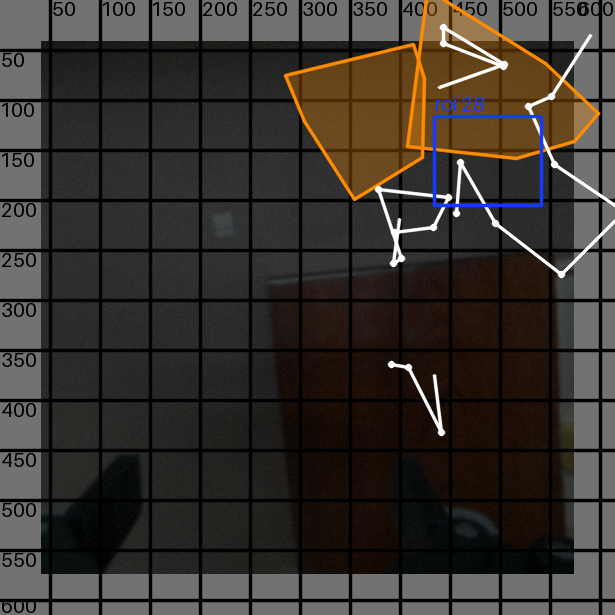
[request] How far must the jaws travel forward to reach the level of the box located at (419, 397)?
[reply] 0.218 metres
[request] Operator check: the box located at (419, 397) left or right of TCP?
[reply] right
